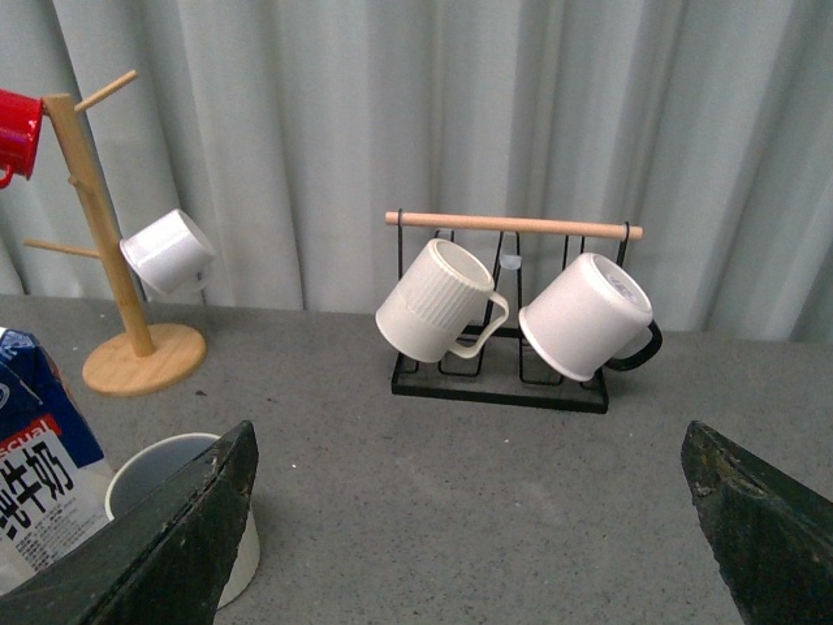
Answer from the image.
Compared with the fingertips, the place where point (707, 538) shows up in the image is lower.
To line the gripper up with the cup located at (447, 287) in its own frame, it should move 0.017 meters to the right and 0.137 meters down.
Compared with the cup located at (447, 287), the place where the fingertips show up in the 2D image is lower.
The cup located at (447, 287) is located 0.366 meters from the end effector's fingertips.
